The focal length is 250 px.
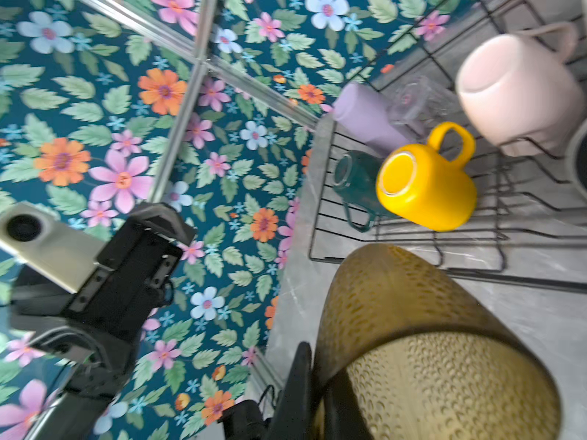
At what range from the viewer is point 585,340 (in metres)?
0.195

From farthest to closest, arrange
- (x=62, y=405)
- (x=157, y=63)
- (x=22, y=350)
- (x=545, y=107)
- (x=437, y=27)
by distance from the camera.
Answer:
(x=157, y=63)
(x=22, y=350)
(x=437, y=27)
(x=62, y=405)
(x=545, y=107)

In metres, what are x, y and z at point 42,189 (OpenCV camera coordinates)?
(-0.563, -0.066, 0.614)

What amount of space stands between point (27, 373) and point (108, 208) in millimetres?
355

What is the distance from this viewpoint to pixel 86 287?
0.257 m

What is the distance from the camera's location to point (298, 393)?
6.8 centimetres

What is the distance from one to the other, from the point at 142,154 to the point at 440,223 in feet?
2.378

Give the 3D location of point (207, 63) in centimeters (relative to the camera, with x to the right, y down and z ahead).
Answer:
(-24.4, -42.7, 72.8)

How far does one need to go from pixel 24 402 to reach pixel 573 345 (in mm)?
937

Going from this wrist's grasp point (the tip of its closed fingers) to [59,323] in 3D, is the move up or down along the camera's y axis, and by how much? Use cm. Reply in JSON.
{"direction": "down", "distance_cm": 1.9}

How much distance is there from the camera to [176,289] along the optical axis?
28.36 inches

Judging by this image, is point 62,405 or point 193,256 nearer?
point 62,405

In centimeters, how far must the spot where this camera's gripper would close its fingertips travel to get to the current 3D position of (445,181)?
23.8

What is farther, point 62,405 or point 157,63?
point 157,63

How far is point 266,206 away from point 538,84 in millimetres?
715

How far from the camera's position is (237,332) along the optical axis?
30.90 inches

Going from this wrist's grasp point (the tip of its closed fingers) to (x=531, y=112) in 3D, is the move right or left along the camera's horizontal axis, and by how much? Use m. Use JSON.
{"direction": "right", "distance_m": 0.204}

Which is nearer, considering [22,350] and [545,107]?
[545,107]

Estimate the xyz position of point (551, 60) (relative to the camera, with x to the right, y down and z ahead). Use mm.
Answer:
(221, -128, 186)

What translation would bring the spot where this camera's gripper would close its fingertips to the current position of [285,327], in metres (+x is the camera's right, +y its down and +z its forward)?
(-0.025, 0.218, 0.572)

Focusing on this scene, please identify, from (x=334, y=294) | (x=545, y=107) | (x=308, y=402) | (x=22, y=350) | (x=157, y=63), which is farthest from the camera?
(x=157, y=63)

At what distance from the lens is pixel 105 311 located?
10.19 inches

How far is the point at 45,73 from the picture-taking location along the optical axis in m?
0.617

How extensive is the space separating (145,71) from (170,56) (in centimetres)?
7.9

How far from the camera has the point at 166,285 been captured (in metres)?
0.296

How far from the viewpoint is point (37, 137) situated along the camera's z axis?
61.1 cm

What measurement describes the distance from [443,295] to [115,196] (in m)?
0.773
